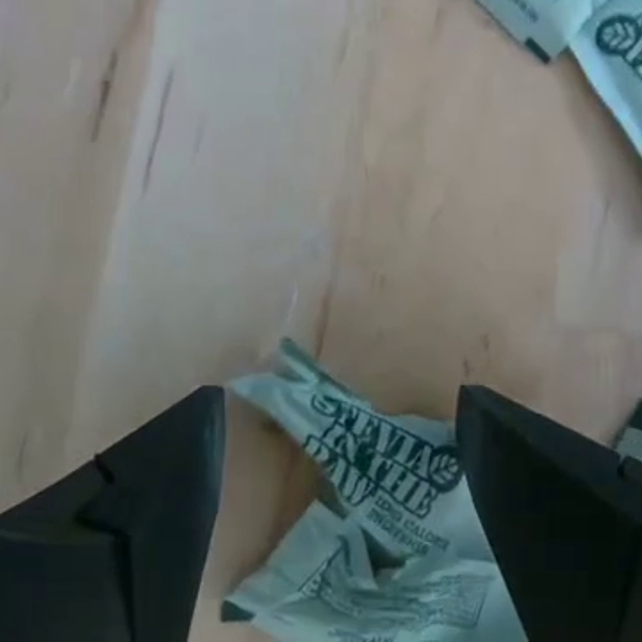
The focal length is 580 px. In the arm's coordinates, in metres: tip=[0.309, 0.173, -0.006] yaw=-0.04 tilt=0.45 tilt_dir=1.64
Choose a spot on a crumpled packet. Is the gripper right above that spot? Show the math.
Crumpled packet: pixel (384, 468)
Spot straight below the gripper: (356, 416)
Error right in the image ≈ 0.005 m
Error up in the image ≈ -0.009 m
Image right, in the arm's axes = (cos(yaw), sin(yaw)) = (cos(-0.04), sin(-0.04)) = (0.999, -0.040)
Image up, in the arm's axes = (-sin(yaw), cos(yaw)) = (0.040, 0.999)
Move = error right × image right + error up × image up = 0.005 × (0.999, -0.040) + (-0.009) × (0.040, 0.999) = (0.005, -0.009) m
Goal = tip + move = (0.309, 0.173) + (0.005, -0.009) = (0.314, 0.164) m
Distance to move = √(0.005² + (-0.009)²) = 0.010 m
Lined up (within 0.02 m)? 0.010 < 0.02, so yes
